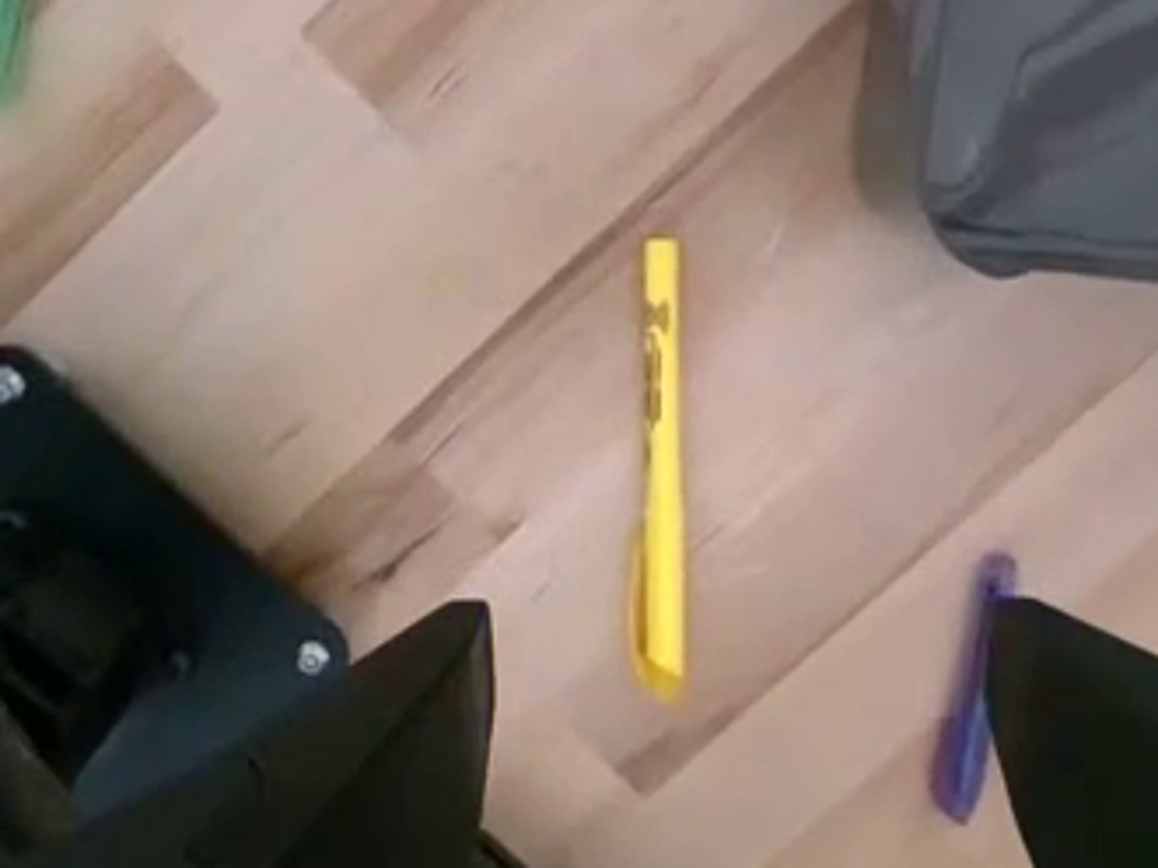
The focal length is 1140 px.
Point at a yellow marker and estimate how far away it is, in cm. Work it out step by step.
Position in the image: (655, 561)
Edges: (657, 239), (657, 698)
Size in the image = 698 - 239 = 459 px
Real size ≈ 13.9 cm
Distance from the camera = focal length × real size / size in the image = 1140 × 13.9 / 459 = 34.5 cm
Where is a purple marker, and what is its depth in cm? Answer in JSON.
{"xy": [960, 743], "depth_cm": 36.2}
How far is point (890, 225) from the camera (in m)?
0.324
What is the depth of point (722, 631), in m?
0.350
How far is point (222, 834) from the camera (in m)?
0.062
